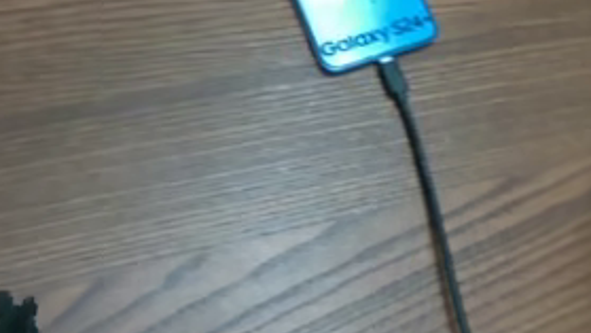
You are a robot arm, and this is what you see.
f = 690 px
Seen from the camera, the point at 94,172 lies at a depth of 36.4 cm.
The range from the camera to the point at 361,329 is 36.0 cm.
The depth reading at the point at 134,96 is 37.7 cm.
